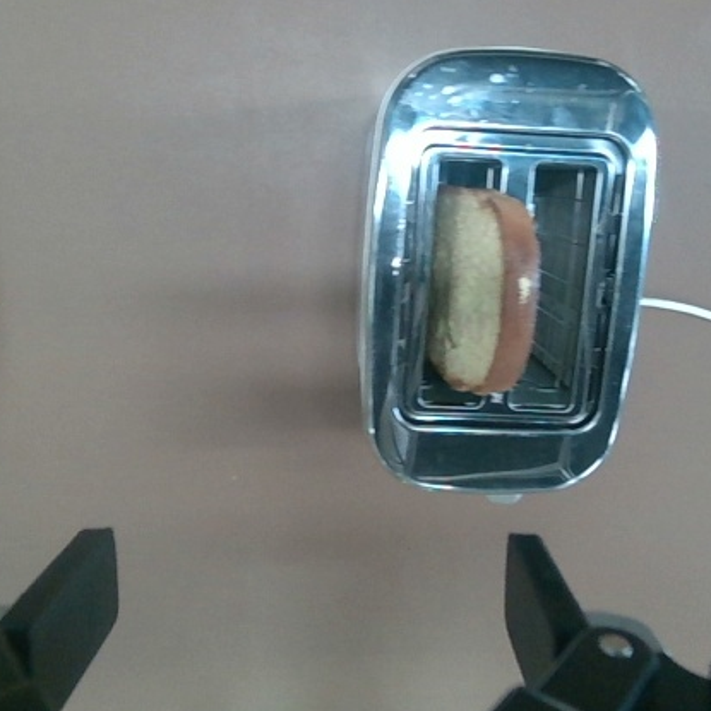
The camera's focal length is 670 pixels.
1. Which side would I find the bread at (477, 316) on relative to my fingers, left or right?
I'm going with right.
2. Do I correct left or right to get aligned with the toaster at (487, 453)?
Should be right.
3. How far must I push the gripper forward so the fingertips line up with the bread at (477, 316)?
I'd say 18.0 cm.
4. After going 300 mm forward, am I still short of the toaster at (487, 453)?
no
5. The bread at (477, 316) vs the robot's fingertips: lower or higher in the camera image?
The bread at (477, 316) is higher in the camera image.
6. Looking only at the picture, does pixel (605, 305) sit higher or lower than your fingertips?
In the picture, pixel (605, 305) appears higher than the fingertips.
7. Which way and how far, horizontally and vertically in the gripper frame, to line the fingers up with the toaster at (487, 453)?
It's 8.5 cm to the right and 5.0 cm down.
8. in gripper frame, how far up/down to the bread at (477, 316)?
For the arm to point straight at the bread at (477, 316), its up/down shift in the gripper's frame is 3.5 cm up.
